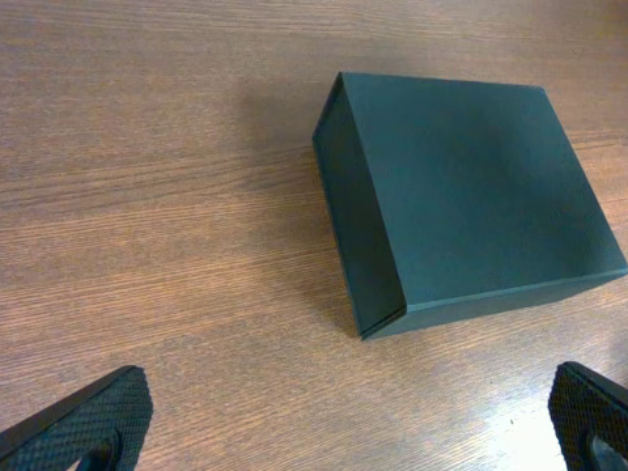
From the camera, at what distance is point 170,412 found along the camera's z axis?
0.27 metres

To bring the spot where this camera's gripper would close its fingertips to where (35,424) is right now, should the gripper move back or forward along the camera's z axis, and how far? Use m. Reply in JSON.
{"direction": "back", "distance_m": 0.024}

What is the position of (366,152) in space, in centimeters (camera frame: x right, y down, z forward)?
(3.6, -5.6, 28.3)

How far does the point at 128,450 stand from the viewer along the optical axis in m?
0.09

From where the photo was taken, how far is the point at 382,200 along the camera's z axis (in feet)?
0.89

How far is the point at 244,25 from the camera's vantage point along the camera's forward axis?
41.6 cm

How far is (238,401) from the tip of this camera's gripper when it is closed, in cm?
20.8

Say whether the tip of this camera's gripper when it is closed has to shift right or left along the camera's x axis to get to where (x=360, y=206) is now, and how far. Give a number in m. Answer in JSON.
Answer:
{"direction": "right", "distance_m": 0.025}

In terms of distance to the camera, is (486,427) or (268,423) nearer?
(268,423)

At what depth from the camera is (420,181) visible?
0.28 m

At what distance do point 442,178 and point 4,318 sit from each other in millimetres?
289

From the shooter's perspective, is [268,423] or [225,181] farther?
[225,181]

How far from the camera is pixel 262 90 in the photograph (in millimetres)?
390

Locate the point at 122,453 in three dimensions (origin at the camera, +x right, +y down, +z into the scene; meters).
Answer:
(-0.038, 0.044, 0.088)

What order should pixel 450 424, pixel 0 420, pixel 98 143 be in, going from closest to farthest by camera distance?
pixel 0 420
pixel 450 424
pixel 98 143

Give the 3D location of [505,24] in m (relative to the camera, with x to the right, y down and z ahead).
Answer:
(0.257, -0.283, 0.545)

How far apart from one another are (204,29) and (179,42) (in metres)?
0.03

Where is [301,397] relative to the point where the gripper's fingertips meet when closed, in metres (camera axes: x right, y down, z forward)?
(-0.016, 0.076, 0.196)

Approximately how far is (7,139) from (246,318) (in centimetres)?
20.7

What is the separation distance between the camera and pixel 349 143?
0.30 meters

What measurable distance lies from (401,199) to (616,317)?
29.0 centimetres

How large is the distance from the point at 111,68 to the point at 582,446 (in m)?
0.39

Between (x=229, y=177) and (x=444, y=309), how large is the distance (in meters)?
0.19

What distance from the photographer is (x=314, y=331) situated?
311 mm

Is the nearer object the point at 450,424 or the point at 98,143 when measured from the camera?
the point at 450,424

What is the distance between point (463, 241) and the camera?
273mm

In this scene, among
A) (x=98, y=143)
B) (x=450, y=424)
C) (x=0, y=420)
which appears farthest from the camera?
(x=98, y=143)
